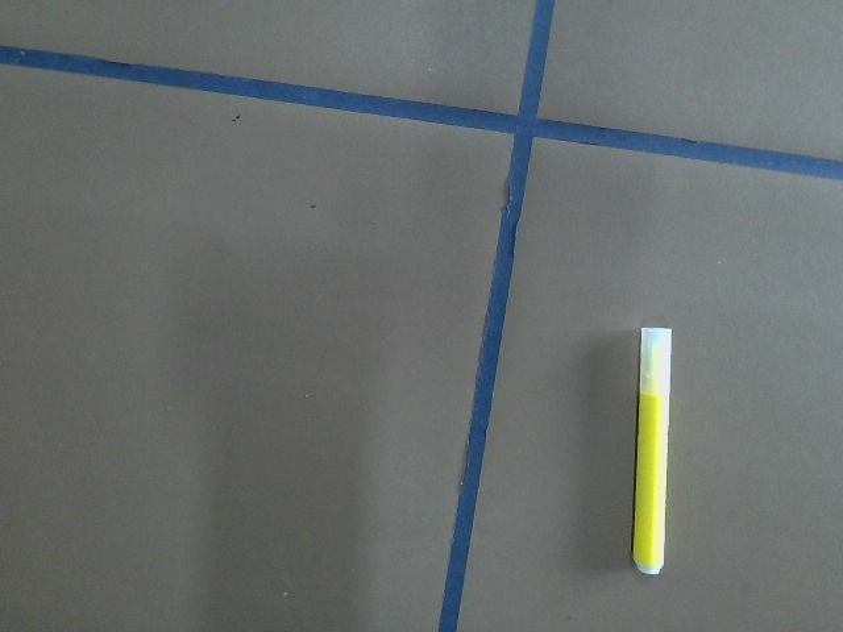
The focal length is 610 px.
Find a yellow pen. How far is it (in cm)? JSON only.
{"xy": [652, 454], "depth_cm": 33.2}
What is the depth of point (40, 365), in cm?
34.6
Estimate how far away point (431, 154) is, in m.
0.337
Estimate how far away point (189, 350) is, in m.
0.344
